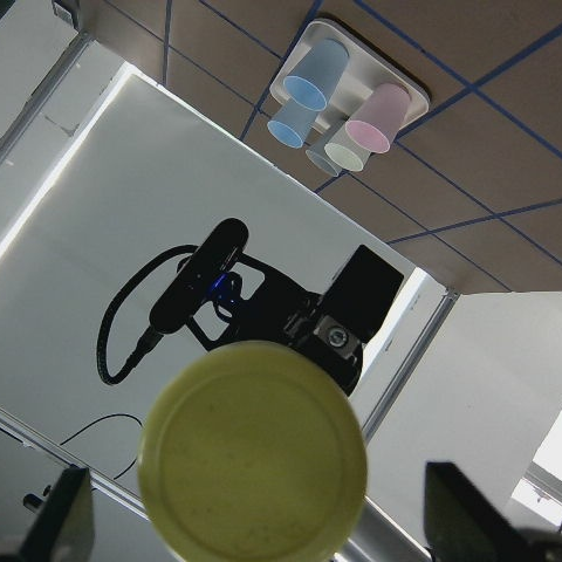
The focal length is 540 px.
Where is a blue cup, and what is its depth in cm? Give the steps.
Position in the image: (314, 76)
Endpoints: (303, 58), (335, 86)
Size in the image = √((335 − 303)² + (86 − 58)²) = 43 px
True size ≈ 6.3 cm
Depth = focal length × true size ÷ size in the image = 540 × 6.3 ÷ 43 = 79.1 cm
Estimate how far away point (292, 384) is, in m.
0.137
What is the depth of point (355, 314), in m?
0.243
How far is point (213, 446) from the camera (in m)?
0.136
